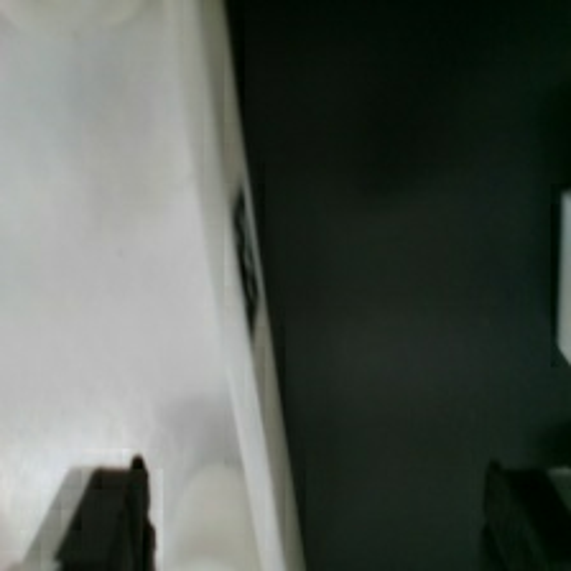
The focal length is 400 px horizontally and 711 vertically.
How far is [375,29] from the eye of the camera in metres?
0.11

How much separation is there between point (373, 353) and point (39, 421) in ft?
0.36

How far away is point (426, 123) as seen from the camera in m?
0.11

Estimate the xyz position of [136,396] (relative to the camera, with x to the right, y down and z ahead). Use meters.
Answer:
(-0.050, 0.021, 0.131)

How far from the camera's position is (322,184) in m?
0.12

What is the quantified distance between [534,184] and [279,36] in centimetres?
7.8

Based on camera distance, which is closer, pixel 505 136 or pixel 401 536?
pixel 505 136

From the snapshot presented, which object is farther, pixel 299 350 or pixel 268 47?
pixel 299 350

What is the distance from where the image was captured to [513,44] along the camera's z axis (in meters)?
0.11

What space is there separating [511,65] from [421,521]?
89mm

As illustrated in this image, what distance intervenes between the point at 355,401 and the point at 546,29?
81 mm

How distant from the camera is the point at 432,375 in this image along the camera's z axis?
0.13 metres

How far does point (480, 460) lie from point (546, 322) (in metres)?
0.03

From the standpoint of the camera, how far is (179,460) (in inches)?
5.37

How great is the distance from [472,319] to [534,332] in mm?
20

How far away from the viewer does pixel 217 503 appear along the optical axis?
0.461ft

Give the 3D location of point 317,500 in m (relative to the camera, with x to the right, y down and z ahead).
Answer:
(0.010, 0.044, 0.142)

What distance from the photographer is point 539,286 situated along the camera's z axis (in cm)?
12.5

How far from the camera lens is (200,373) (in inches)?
5.09

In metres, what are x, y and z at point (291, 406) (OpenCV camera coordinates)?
(0.001, 0.023, 0.133)
